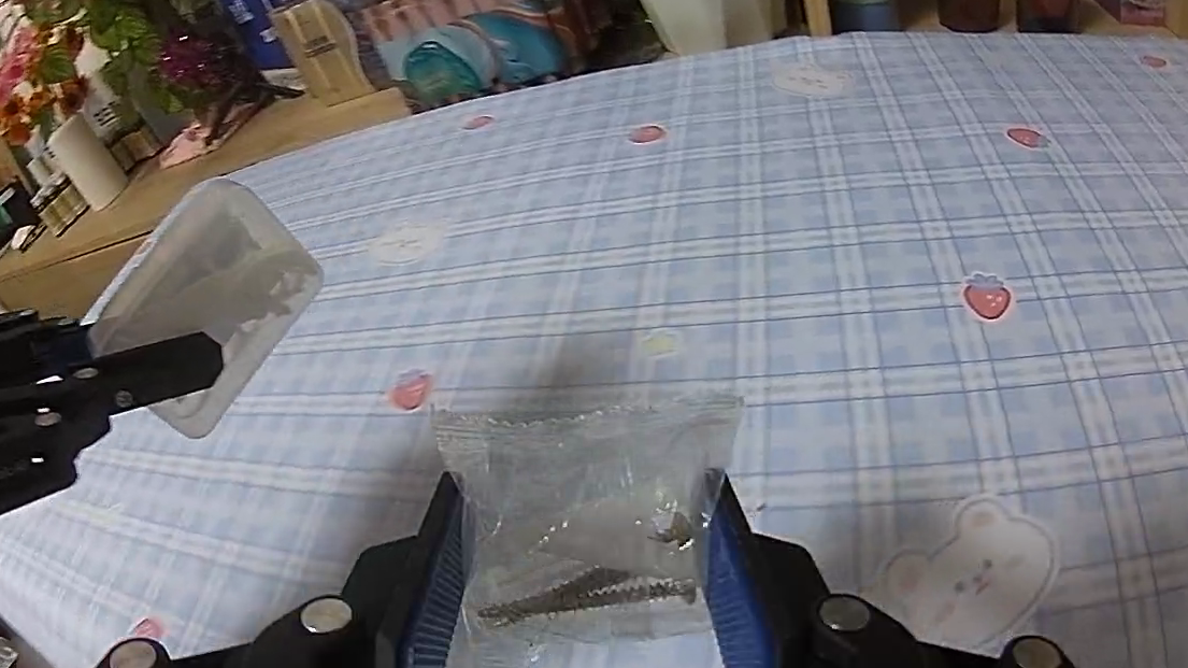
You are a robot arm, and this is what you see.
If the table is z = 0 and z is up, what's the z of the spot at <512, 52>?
roughly 3.4 cm
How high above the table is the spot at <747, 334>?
roughly 0.0 cm
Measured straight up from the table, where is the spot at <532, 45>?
roughly 3.5 cm
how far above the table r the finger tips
roughly 11.7 cm
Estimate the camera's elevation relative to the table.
roughly 22.9 cm
